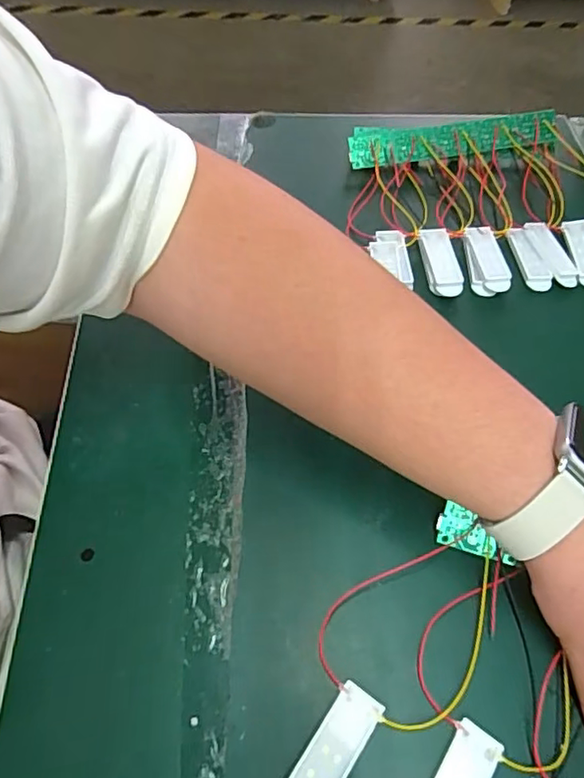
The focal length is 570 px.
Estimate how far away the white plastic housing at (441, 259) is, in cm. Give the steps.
Opposite edges: (432, 228), (451, 298)
Real size ≈ 5.1 cm
Size in pixels = sqrt((451 - 432)^2 + (298 - 228)^2) = 73 px
Distance from the camera = focal length * real size / size in pixels = 570 * 5.1 / 73 = 39.8 cm
